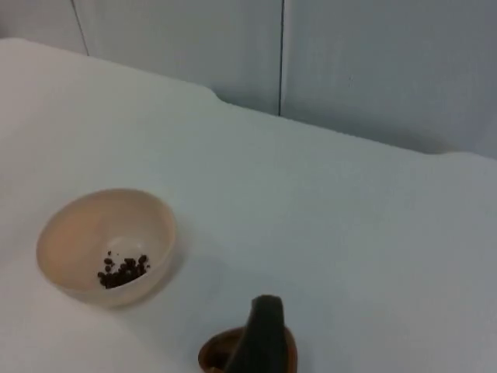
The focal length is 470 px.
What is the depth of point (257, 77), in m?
0.77
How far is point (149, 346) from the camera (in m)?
0.49
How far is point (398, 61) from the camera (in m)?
0.65
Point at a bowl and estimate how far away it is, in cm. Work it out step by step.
Pixel: (116, 224)
Edges: (42, 231), (171, 258)
Span in pixels = sqrt((171 - 42)**2 + (258 - 231)**2) = 132 px
Actual span ~ 14.5 cm
Depth = focal length * actual span / span in pixels = 470 * 14.5 / 132 = 51.6 cm
